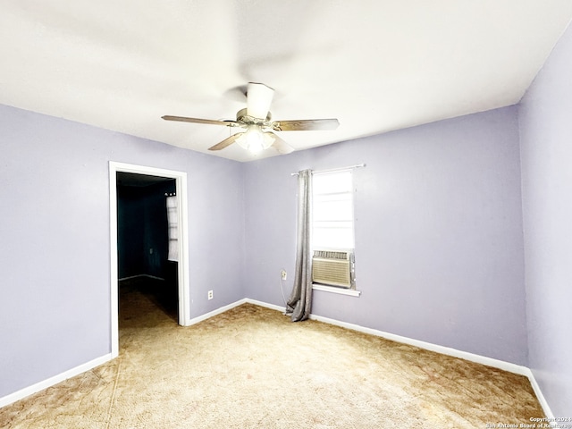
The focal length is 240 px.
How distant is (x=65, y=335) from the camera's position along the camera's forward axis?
7.23ft

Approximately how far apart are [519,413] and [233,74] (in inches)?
122

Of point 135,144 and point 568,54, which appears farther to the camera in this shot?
point 135,144

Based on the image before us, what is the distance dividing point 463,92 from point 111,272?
12.1 ft

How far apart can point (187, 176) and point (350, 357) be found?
2.95 m

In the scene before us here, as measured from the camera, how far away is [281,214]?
146 inches

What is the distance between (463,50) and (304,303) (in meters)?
3.04

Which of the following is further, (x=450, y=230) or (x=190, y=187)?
(x=190, y=187)

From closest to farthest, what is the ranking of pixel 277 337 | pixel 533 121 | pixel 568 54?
pixel 568 54 < pixel 533 121 < pixel 277 337

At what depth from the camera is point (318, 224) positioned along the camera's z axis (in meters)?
3.41

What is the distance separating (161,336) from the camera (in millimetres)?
2945

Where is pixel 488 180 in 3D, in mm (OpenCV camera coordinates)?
(1903, -315, 2260)

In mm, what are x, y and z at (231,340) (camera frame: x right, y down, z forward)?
(-637, 1480, 2834)

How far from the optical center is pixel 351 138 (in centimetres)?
307

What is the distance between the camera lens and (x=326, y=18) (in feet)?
3.87

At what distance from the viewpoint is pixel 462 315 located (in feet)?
7.81

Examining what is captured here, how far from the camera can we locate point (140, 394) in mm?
1959

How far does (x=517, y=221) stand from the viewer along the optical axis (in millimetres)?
2146

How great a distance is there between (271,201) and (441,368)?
2.83 meters

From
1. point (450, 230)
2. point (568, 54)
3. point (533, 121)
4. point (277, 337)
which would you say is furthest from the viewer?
point (277, 337)

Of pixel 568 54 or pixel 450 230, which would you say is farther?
pixel 450 230

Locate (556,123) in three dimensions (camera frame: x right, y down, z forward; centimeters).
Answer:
(161, -54, 143)

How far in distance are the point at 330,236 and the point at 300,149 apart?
1316mm
